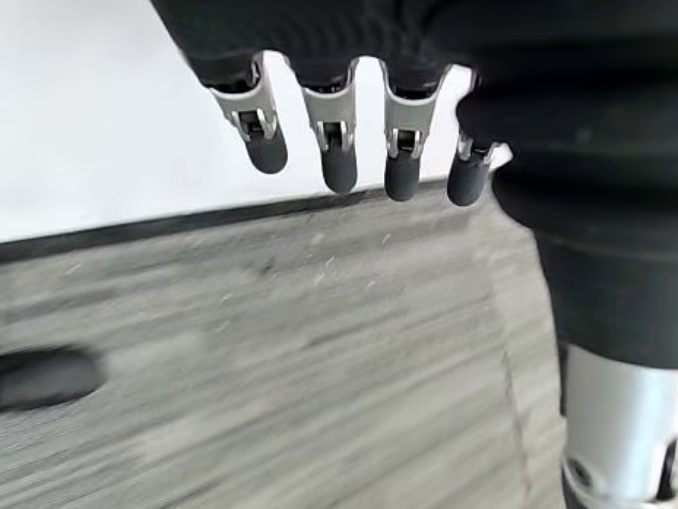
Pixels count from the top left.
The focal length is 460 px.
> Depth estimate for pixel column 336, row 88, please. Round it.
0.14 metres.
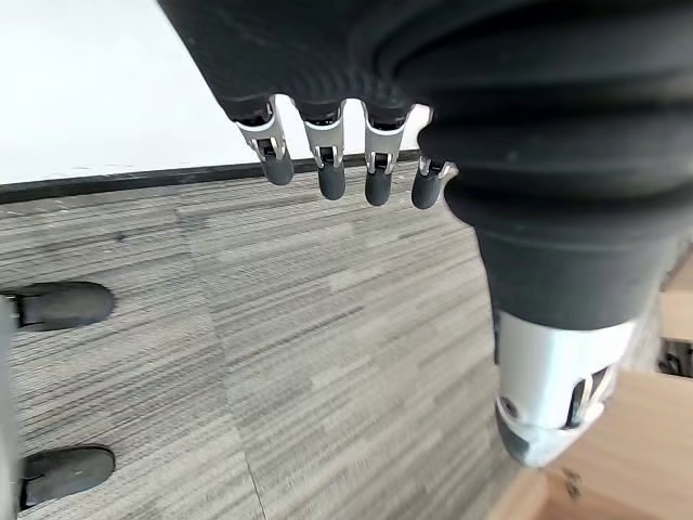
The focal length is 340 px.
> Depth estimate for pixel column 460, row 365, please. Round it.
1.03 metres.
